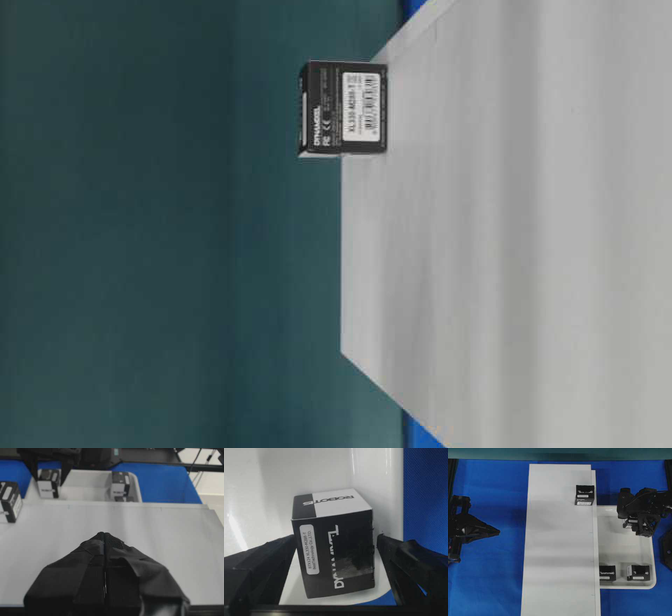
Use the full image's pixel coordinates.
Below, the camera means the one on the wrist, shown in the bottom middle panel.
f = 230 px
**Before I do anything, I need to know how wide the box near x=334, y=544 is. A rough figure will do.**
5 cm

**Need the box near x=334, y=544's length. A rough figure will do.**
8 cm

**Tell me the distance from the viewpoint to the box near x=334, y=544. A rough figure will do.**
13 cm

